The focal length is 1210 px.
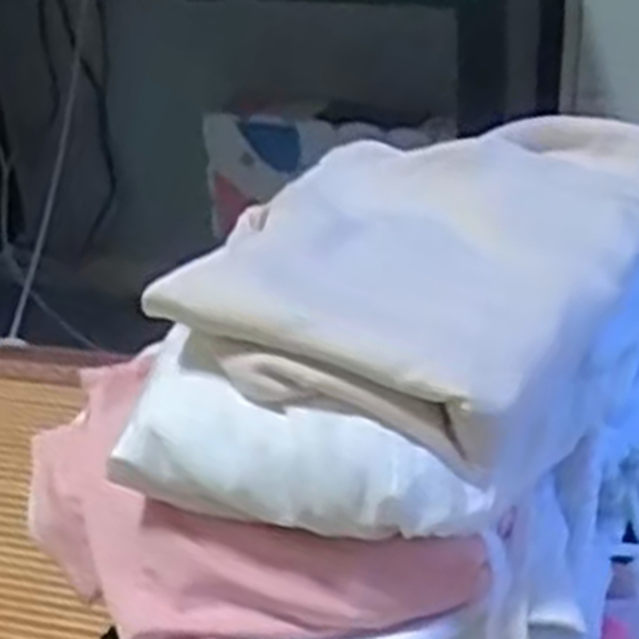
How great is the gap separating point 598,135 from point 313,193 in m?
0.158

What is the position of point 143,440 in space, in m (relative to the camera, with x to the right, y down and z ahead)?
(-0.075, 0.052, 0.520)

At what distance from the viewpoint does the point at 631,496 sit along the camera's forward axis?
617 mm

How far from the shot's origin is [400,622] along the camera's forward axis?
1.674 ft

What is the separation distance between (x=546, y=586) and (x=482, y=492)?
61mm

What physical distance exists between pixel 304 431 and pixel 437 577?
0.084 m

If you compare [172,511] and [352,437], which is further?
[172,511]

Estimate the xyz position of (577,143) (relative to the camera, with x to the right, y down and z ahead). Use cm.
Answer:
(14.0, -9.5, 65.8)

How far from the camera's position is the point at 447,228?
0.582 meters

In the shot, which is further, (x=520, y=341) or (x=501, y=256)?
(x=501, y=256)

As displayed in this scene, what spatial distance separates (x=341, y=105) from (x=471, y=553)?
1.663m

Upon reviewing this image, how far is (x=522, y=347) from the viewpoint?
50.1 centimetres

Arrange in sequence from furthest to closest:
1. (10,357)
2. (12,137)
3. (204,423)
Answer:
(12,137), (10,357), (204,423)

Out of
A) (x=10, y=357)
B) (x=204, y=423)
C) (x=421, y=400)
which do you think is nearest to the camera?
(x=421, y=400)

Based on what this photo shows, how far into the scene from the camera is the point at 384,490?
0.472 m

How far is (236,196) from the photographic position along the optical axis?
2.118 meters

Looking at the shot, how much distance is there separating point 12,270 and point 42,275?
0.280 ft

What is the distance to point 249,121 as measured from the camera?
2.140 m

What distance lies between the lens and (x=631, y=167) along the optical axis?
635 millimetres

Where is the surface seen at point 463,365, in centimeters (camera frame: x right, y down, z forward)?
(5.7, 1.8, 47.3)

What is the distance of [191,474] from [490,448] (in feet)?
0.426

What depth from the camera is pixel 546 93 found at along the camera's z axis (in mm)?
1591

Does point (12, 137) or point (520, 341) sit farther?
point (12, 137)
